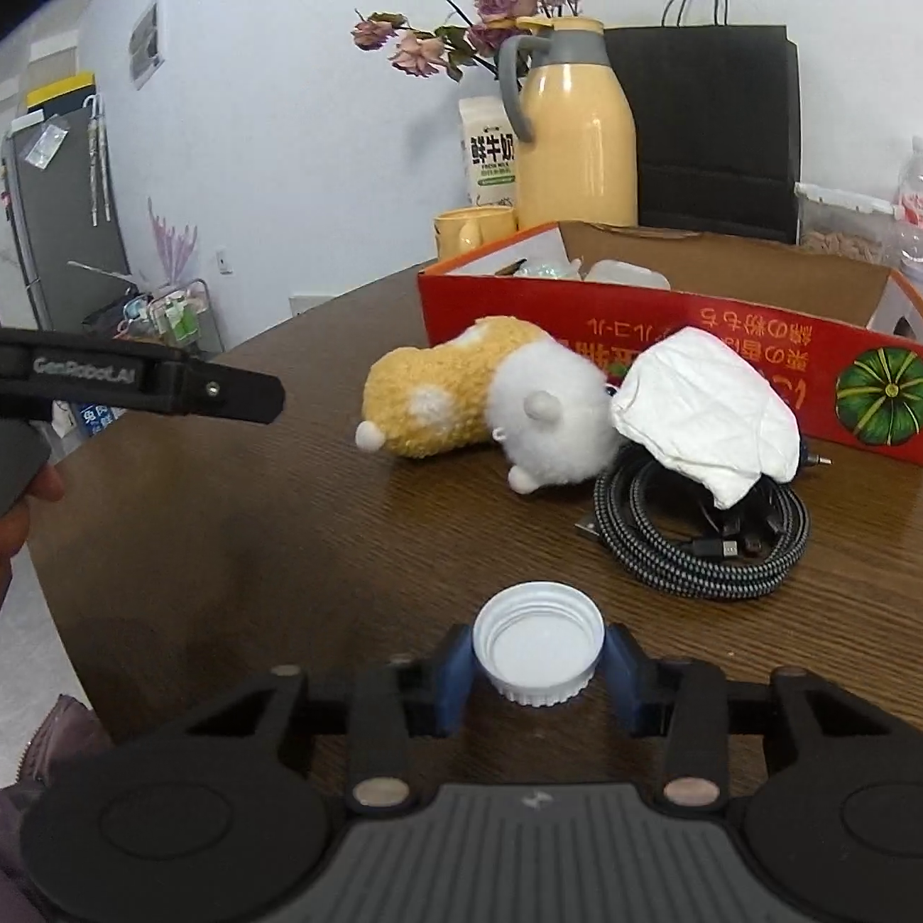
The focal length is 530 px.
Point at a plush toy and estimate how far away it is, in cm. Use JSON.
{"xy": [425, 398], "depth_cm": 23.4}
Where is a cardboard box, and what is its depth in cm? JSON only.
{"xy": [867, 366], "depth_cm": 22.3}
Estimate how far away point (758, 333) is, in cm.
24.1
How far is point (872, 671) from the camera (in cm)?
15.2
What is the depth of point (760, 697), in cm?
8.6
